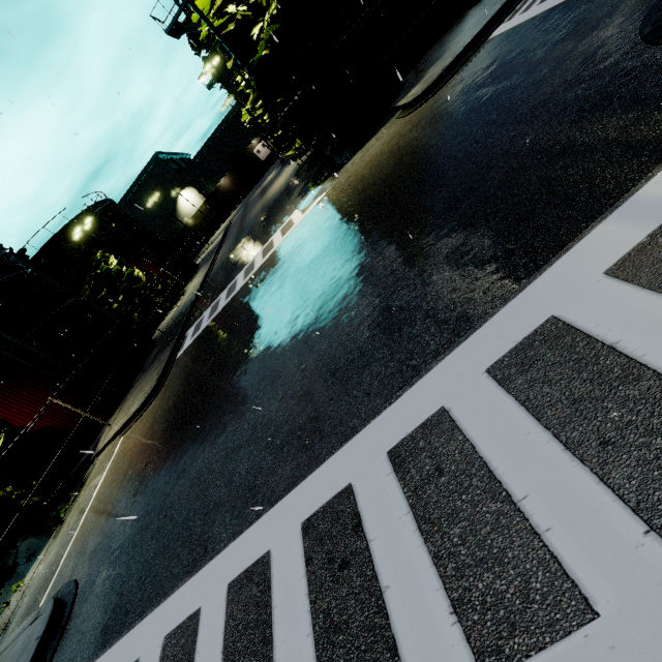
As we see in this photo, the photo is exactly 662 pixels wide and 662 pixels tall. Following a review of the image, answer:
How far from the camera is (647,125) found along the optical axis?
3814 mm

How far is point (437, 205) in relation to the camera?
249 inches

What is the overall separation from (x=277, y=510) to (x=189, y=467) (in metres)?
3.89

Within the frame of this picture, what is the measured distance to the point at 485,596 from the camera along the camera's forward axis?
2.35m

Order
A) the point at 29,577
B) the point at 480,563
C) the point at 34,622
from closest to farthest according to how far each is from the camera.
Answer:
the point at 480,563 → the point at 34,622 → the point at 29,577

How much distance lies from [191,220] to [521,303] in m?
72.4

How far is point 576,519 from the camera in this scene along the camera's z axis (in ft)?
7.36

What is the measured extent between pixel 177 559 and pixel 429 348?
17.8 ft

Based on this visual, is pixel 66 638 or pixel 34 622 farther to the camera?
pixel 34 622

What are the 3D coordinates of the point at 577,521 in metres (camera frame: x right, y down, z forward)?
(1.67, 1.29, 2.23)

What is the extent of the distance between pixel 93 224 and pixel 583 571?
44.1 m

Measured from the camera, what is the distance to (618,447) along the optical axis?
91.0 inches

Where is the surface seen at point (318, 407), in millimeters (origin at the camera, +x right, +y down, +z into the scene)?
(-204, 1198, 5215)

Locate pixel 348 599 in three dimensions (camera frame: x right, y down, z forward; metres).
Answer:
(0.16, 2.47, 3.05)

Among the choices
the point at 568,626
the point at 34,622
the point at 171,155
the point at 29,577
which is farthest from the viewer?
the point at 171,155

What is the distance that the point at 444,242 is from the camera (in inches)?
213

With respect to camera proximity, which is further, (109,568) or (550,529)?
(109,568)

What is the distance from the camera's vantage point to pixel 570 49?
6.20 meters

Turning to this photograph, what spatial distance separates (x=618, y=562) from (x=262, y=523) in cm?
388

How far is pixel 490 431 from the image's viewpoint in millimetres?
3018

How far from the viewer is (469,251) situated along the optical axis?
15.7 ft

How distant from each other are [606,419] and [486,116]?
7139mm

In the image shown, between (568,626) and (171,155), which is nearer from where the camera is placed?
(568,626)
